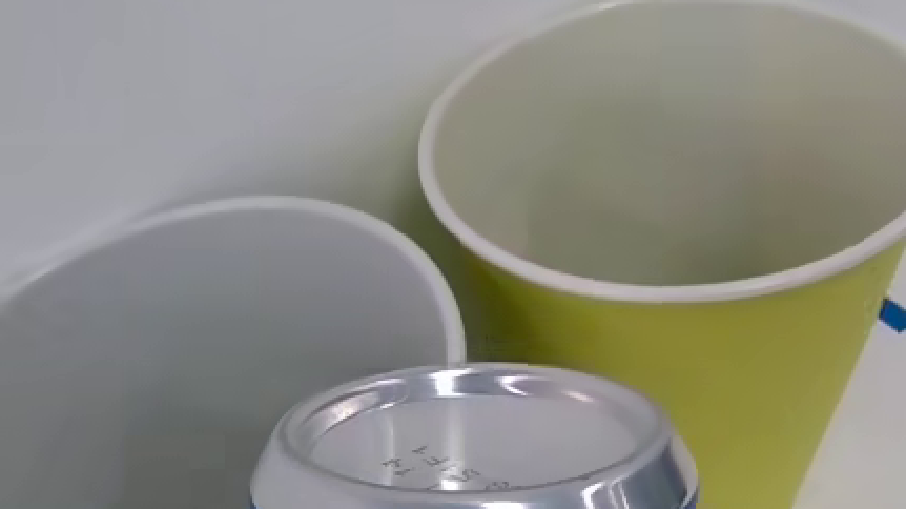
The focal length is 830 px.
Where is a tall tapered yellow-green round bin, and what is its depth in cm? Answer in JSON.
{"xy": [715, 295], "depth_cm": 26.8}
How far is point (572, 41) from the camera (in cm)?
38.3
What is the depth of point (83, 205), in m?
0.327
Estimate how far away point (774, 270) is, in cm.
43.8
